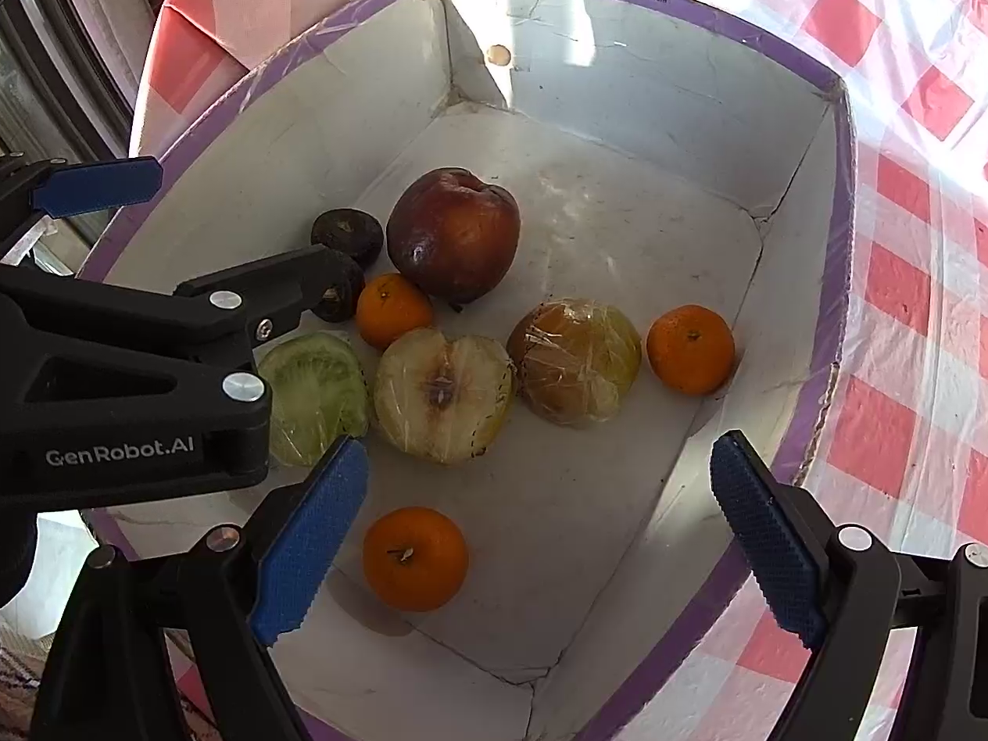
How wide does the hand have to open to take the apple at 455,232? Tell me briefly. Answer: Maybe 2.5 in.
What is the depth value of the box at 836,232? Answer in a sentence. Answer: It's 5.6 in away.
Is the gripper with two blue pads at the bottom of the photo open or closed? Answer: It is open, with its two blue pads spread wide apart.
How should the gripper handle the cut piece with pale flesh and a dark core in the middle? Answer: Grip it gently by its sides to avoid bruising it.
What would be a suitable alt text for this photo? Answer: Black gripper arms with blue pads reach over a white, purple-edged box holding assorted fruit.
